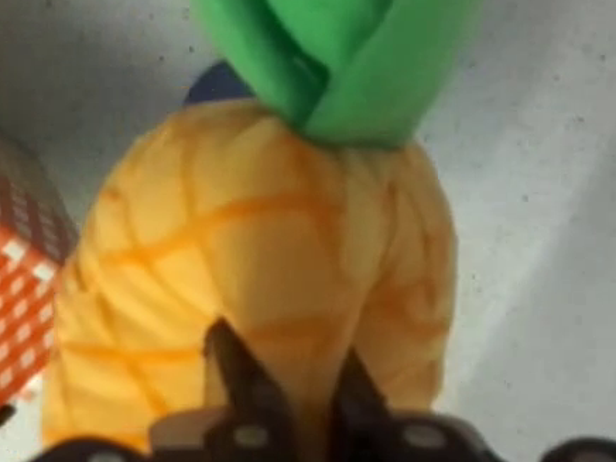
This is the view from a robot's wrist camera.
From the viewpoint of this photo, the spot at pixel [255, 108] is 0.174 m away.
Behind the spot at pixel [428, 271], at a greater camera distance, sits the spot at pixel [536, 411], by 0.286 m.
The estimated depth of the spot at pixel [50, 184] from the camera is 0.347 m.
